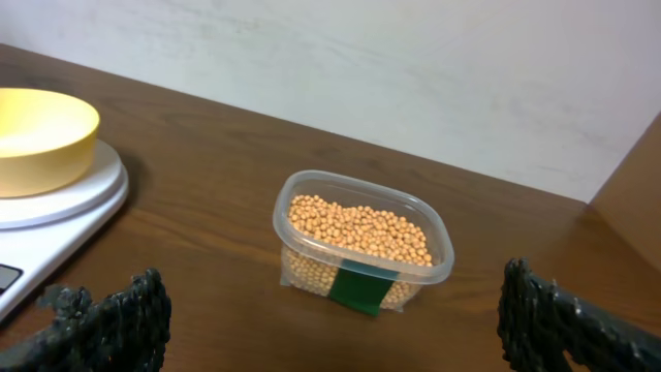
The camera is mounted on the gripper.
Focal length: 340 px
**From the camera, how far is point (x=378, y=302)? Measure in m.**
0.293m

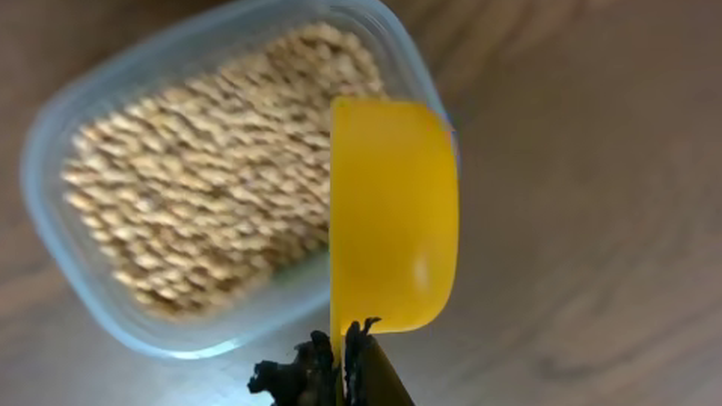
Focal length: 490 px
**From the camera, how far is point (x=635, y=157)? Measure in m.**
0.332m

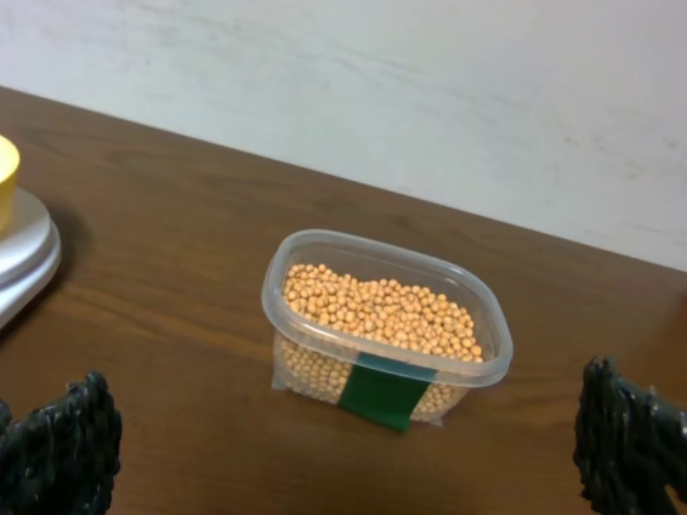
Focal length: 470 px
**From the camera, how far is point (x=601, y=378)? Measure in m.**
0.085m

